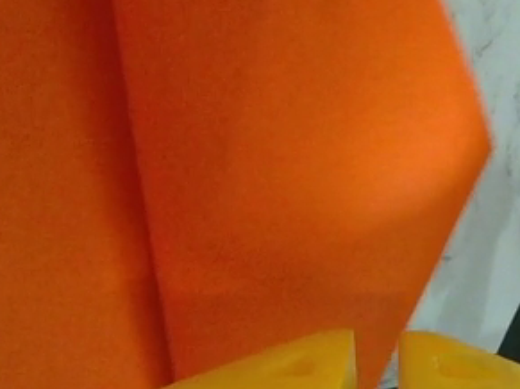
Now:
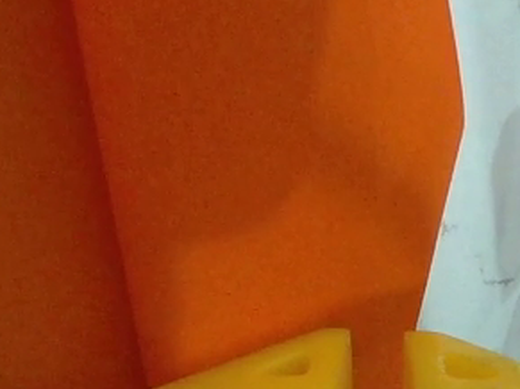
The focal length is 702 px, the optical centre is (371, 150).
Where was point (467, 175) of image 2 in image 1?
hidden
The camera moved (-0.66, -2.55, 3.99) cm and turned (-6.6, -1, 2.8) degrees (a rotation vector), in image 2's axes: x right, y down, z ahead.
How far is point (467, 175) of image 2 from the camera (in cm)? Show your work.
Same point in image 1: hidden, so can't triangulate
Depth by eye ≈ 14.3 cm
